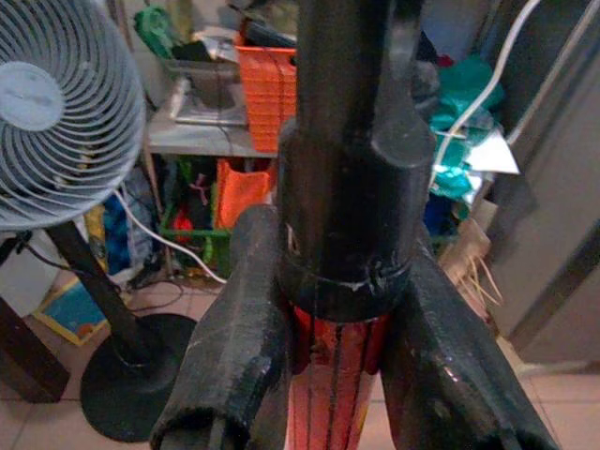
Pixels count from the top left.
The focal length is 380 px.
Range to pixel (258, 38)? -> Its depth is about 26.7 inches.
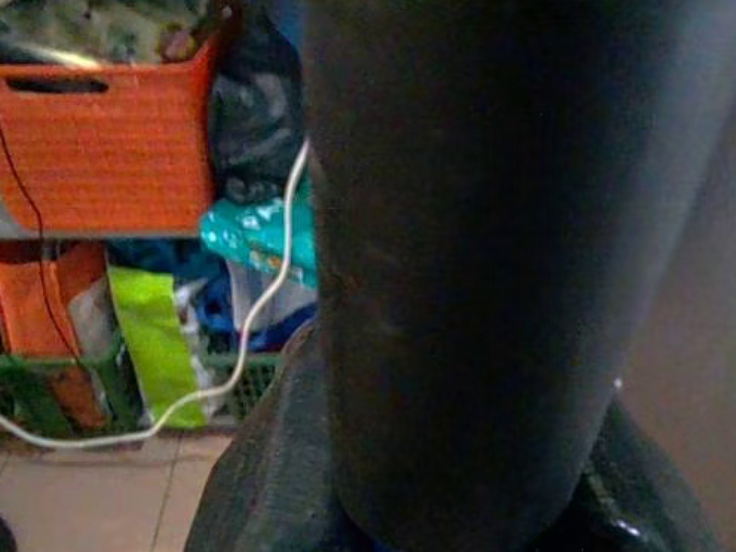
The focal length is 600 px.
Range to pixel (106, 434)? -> Its depth is about 39.7 inches.
